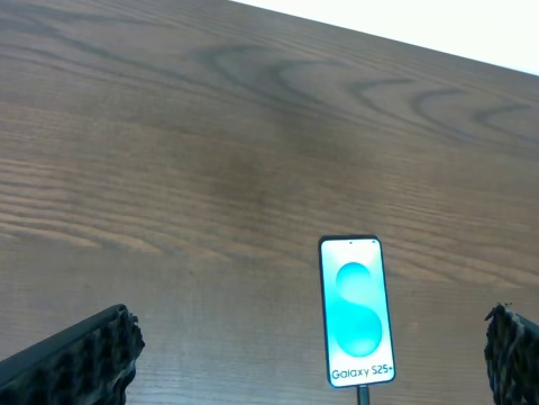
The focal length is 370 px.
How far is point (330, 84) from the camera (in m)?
0.498
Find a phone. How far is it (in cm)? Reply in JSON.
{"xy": [355, 307], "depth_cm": 41.2}
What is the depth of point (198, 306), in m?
0.378
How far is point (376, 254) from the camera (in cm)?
43.8
